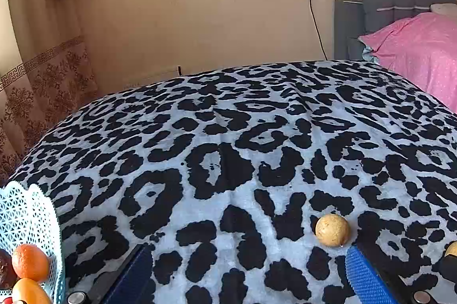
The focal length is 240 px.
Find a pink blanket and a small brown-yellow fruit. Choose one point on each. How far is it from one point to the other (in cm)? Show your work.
Pink blanket: at (439, 54), depth ≈ 78.7 cm
Small brown-yellow fruit: at (331, 229), depth ≈ 16.7 cm
Offset across the image ≈ 108.5 cm
Depth offset = 78.7 − 16.7 = 62.0 cm
Total distance = √(offset across the image² + depth offset²) = √(108.5² + 62.0²) = 125.0 cm
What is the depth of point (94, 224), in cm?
20.6
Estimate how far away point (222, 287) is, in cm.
16.4
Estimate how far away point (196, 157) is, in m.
0.257
